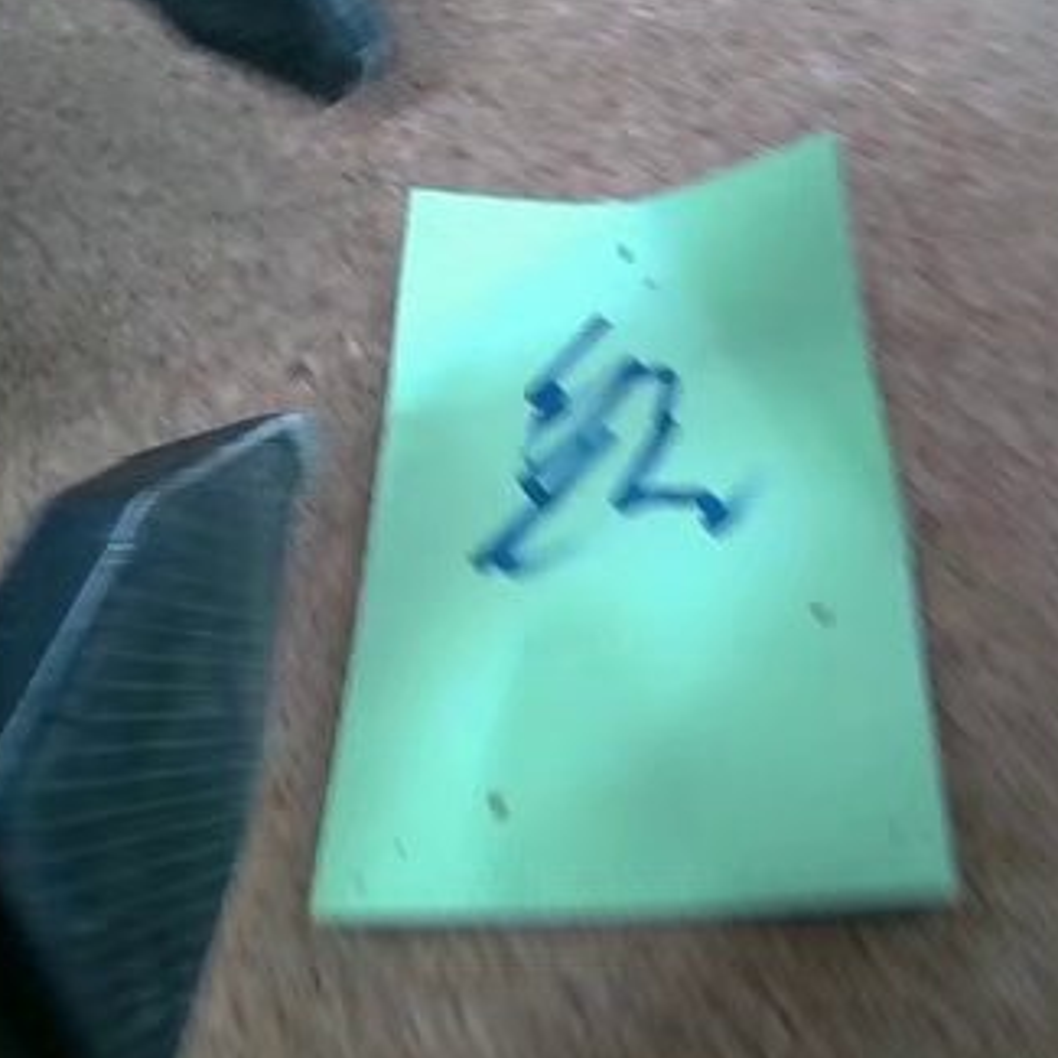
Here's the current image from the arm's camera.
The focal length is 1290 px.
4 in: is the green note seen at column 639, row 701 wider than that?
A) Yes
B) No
B

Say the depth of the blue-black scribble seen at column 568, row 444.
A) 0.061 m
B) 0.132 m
B

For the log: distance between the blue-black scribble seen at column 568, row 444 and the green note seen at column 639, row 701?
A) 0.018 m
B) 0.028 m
B

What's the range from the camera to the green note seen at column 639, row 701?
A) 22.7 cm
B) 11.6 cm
B

